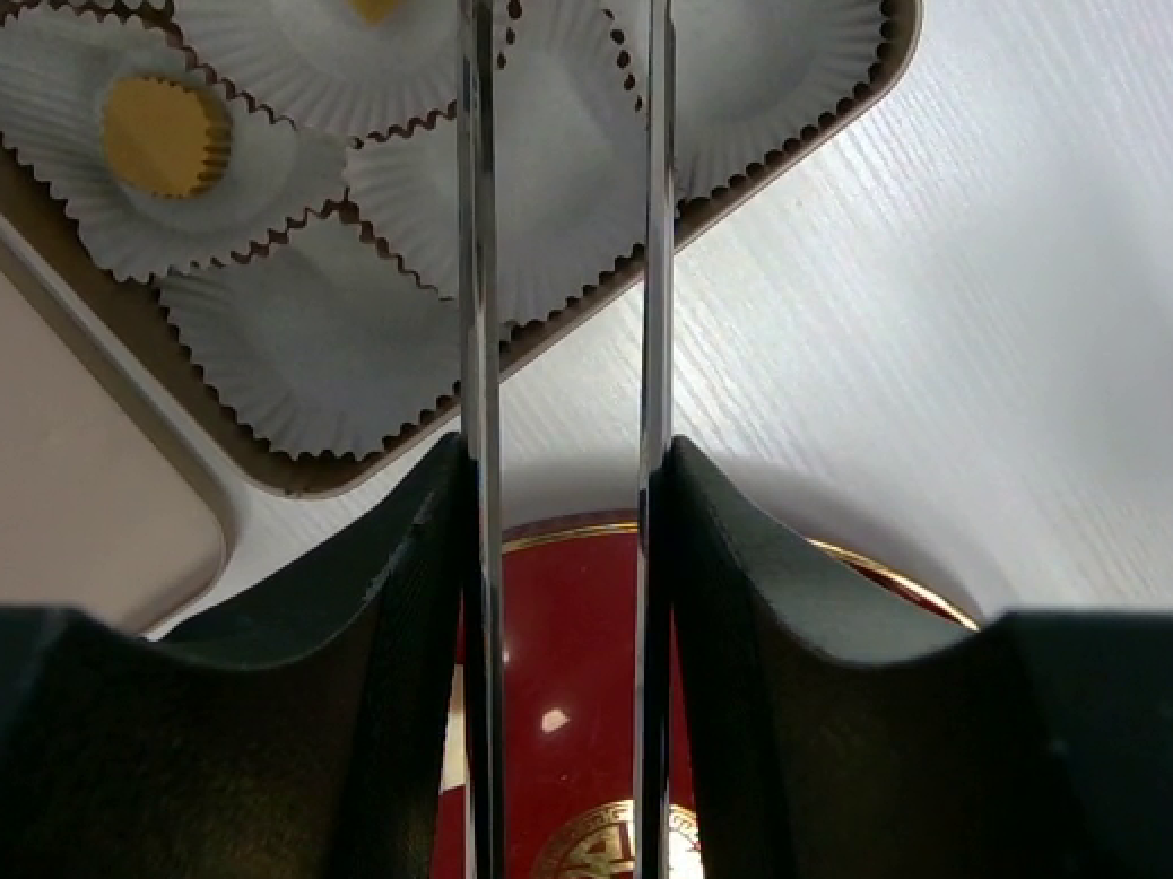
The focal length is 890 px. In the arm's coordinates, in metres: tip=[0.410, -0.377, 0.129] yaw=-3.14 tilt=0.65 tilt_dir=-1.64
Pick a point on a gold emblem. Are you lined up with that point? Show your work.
Gold emblem: pixel (591, 853)
Spot straight below the gripper: (547, 327)
Offset right in the image ≈ 0.014 m
Offset up in the image ≈ -0.185 m
Image right, in the arm's axes = (cos(yaw), sin(yaw)) = (cos(-3.14), sin(-3.14)) = (-1.000, -0.002)
Image up, in the arm's axes = (-sin(yaw), cos(yaw)) = (0.002, -1.000)
Move = offset right * image right + offset up * image up = 0.014 * (-1.000, -0.002) + (-0.185) * (0.002, -1.000) = (-0.014, 0.185) m
Goal = tip + move = (0.410, -0.377) + (-0.014, 0.185) = (0.396, -0.192) m
Length of the move = sqrt((-0.014)^2 + 0.185^2) = 0.186 m
Lined up (within 0.02 m)? 0.186 >= 0.02, so no
